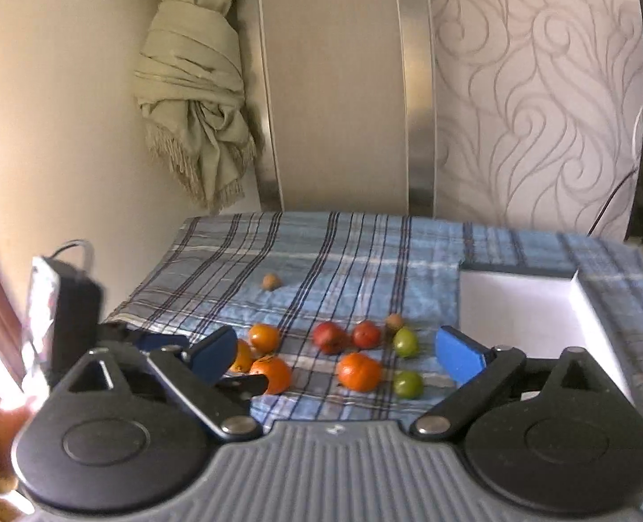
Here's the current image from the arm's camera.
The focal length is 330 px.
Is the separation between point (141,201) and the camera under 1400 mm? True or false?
true

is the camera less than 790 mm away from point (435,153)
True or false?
true

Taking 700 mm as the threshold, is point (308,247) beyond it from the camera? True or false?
false

